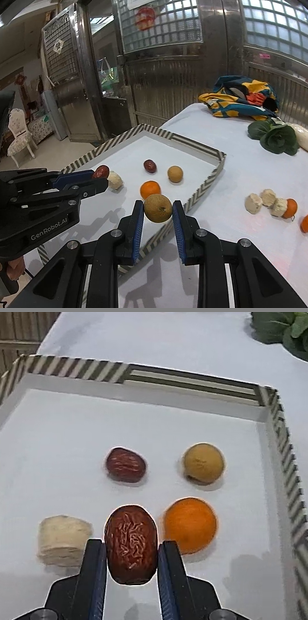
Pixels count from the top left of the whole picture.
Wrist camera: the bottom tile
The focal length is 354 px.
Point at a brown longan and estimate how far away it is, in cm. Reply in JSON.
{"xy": [203, 464], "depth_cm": 22.6}
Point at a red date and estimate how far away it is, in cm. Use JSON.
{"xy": [126, 464], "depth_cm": 22.9}
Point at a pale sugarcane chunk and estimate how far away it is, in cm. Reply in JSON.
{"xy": [63, 540], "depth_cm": 17.5}
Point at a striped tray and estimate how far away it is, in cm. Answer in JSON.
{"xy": [283, 439], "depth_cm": 23.6}
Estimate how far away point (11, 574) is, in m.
0.187
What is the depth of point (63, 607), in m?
0.086
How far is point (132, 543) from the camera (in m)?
0.117
